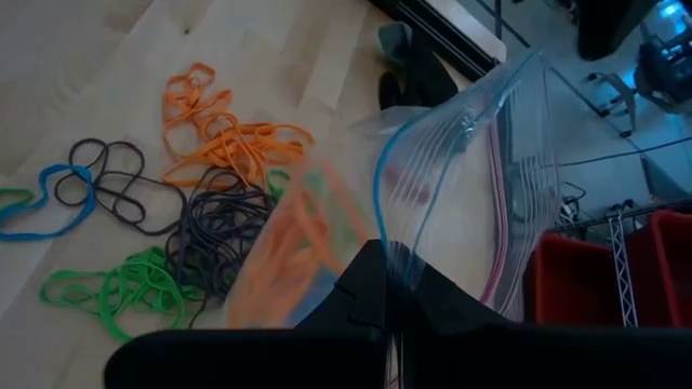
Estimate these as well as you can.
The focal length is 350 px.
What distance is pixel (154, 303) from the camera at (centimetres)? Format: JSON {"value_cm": 26.2}
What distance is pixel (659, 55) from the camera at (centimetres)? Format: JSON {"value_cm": 341.4}
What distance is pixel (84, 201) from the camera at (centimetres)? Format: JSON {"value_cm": 26.2}
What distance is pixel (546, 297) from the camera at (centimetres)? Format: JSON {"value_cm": 121.1}
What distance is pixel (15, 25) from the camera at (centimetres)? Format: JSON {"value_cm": 27.6}
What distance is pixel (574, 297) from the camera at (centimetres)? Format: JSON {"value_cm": 127.7}
